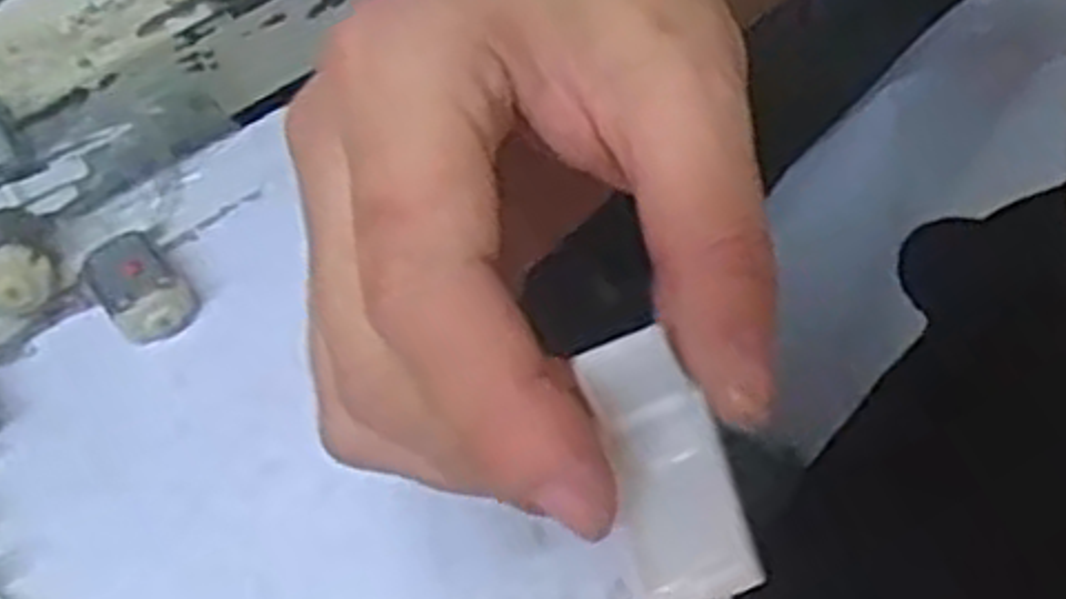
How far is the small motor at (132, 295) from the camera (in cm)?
34.9
